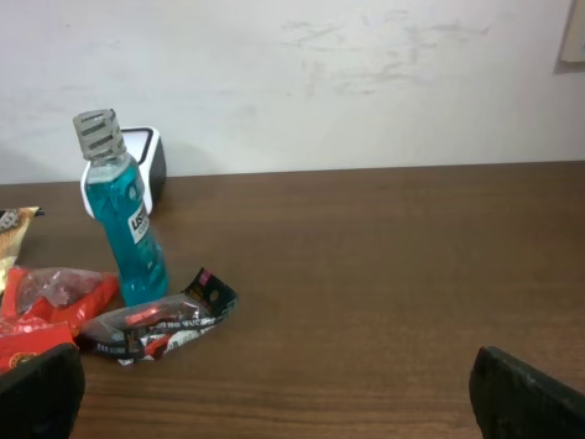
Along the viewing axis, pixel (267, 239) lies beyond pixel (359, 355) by 15.1 cm.
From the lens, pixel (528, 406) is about 7.6 cm away.
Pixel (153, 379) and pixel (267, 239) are 20.4 cm apart.
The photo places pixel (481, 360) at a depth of 9.3 cm.
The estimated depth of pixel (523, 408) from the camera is 7.7 cm.
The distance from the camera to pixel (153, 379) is 29.7 cm.
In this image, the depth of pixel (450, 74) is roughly 55.0 cm.
